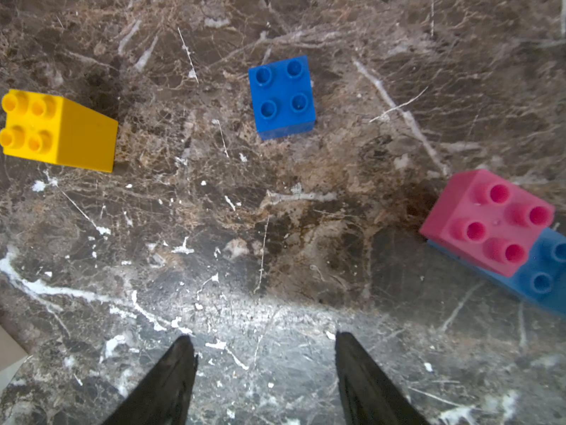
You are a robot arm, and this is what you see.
Question: Counting pixel rows from the top of the image, which of the pink brick at pixel (x=486, y=219) or the blue brick at pixel (x=283, y=107) has the higher row index? Format: JSON
Answer: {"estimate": "the pink brick"}

Question: Suppose I flip the picture like a mirror. Where does the pink brick at pixel (x=486, y=219) land relative to the blue brick at pixel (x=283, y=107): left or right? Format: JSON
Answer: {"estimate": "left"}

Question: If the image's left-right axis were reversed, which side of the pink brick at pixel (x=486, y=219) would the blue brick at pixel (x=283, y=107) be on: left or right? Format: JSON
Answer: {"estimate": "right"}

